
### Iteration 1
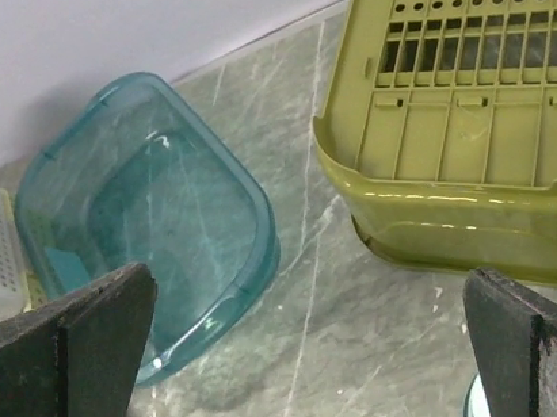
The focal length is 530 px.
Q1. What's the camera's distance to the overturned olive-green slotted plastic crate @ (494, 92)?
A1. 36.6 cm

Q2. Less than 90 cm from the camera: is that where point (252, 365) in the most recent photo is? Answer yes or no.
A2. Yes


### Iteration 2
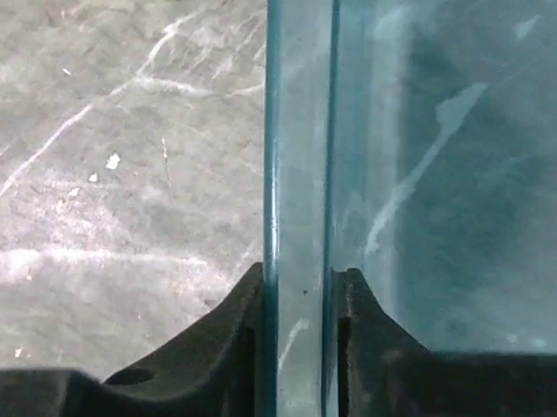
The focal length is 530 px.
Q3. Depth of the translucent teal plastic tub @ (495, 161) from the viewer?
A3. 19.3 cm

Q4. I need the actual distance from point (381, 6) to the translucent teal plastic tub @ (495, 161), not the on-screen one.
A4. 7.1 cm


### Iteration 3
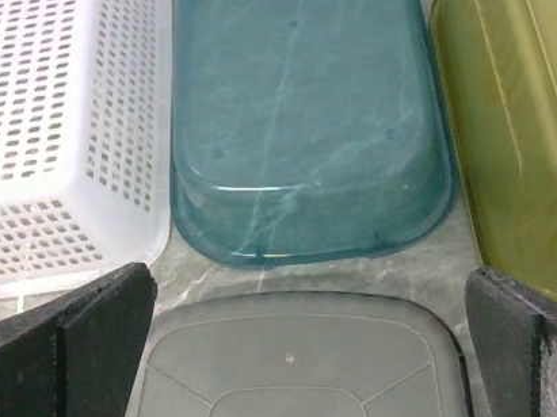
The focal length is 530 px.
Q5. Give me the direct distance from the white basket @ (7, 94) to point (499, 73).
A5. 36.9 cm

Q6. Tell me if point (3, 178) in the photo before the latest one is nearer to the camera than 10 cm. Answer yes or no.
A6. No

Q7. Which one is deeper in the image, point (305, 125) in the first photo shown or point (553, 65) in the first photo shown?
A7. Point (305, 125) in the first photo shown

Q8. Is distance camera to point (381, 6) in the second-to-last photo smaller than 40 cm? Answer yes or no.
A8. Yes

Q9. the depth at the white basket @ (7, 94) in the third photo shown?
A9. 42.9 cm

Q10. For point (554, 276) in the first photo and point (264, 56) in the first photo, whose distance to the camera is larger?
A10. Point (264, 56) in the first photo

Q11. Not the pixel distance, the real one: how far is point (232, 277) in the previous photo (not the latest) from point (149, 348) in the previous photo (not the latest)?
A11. 4.9 cm

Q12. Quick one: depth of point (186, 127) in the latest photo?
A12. 43.4 cm

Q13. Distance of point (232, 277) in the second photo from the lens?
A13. 22.0 cm

